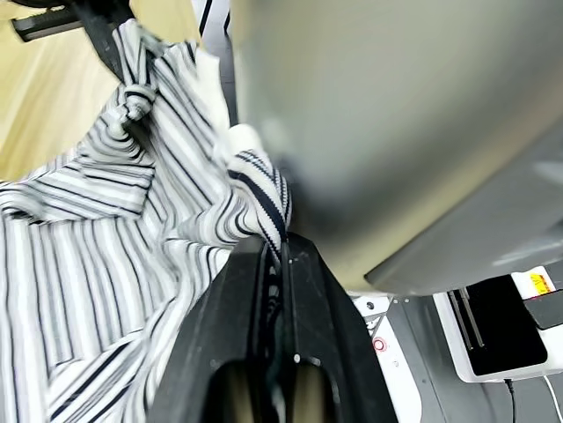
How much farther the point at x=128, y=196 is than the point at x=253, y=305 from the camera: 15 centimeters.
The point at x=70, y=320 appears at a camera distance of 17 centimeters.
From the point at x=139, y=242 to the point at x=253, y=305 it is 17 centimeters.
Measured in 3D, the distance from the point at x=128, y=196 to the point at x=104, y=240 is 4 centimeters.
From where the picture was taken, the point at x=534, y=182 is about 7 centimeters away.
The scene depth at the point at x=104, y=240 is 20 centimeters.
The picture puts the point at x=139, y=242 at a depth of 20 centimeters.
